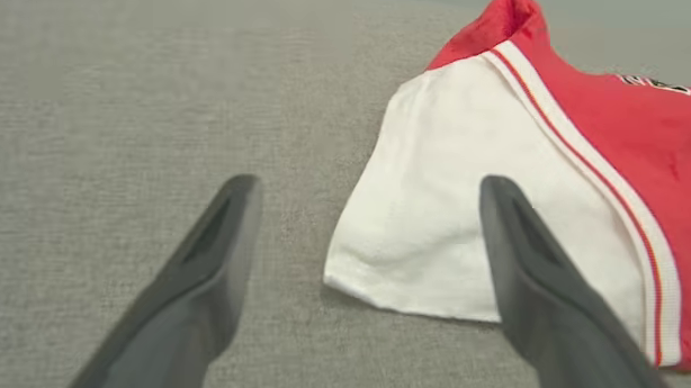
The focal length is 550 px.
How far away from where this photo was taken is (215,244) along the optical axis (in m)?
0.090

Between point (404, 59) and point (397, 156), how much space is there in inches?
5.13

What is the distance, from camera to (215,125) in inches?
10.48

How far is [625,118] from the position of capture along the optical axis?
0.253 meters

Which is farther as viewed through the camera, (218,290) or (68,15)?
(68,15)

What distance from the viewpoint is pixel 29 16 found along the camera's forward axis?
324 millimetres

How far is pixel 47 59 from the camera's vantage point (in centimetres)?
28.9

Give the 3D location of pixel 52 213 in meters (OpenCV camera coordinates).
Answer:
(-0.113, 0.007, 0.213)

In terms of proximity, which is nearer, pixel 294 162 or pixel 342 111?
pixel 294 162

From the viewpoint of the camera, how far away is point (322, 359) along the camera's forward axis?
0.623 feet

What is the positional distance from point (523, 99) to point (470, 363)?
0.123 meters

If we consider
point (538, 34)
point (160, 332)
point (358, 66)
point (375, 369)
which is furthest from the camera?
point (358, 66)

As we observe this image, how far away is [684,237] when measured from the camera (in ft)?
0.710

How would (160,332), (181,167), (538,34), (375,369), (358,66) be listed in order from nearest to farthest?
1. (160,332)
2. (375,369)
3. (181,167)
4. (538,34)
5. (358,66)

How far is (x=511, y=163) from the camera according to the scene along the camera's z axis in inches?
9.07

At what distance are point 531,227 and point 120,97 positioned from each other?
0.237 metres

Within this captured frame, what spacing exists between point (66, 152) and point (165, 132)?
43 millimetres

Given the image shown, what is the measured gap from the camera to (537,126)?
0.800 ft

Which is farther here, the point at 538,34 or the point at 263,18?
the point at 263,18

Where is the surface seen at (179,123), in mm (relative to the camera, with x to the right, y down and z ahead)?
(-80, -34, 264)

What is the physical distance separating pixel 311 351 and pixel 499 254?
0.113 meters

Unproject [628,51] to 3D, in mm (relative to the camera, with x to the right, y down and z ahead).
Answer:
(228, -115, 433)

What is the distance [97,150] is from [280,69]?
11.5 cm
